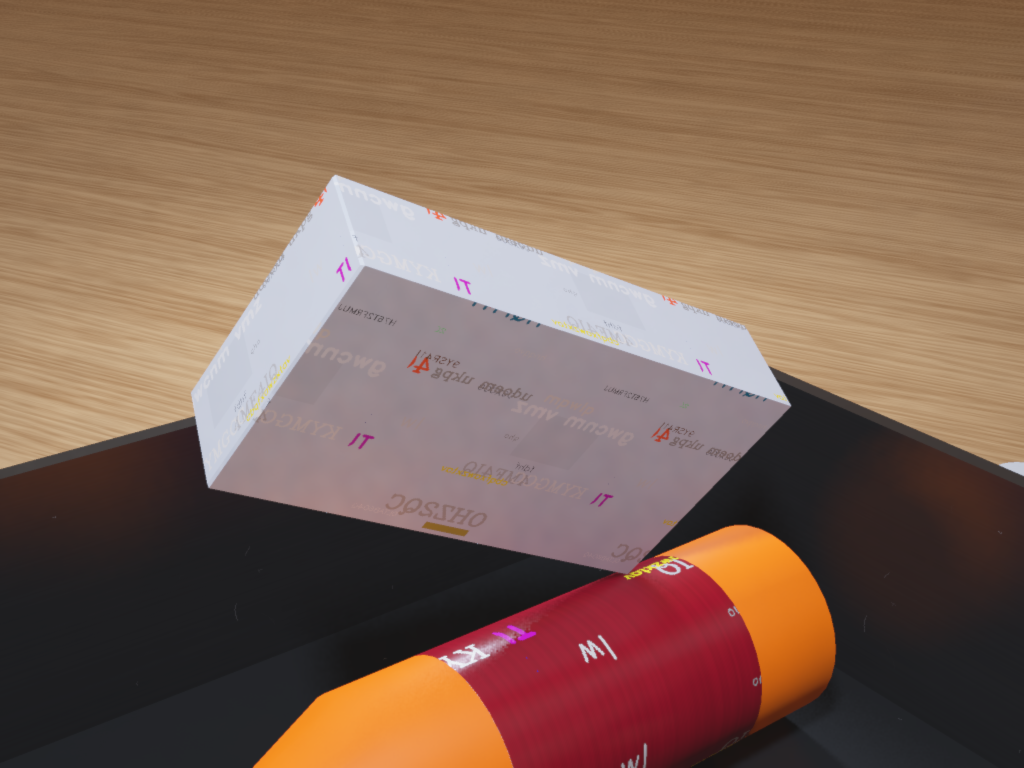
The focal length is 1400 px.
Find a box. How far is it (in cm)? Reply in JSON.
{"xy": [476, 388], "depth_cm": 42.5}
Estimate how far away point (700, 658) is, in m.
0.493
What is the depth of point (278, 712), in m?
0.563
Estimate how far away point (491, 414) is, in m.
0.435
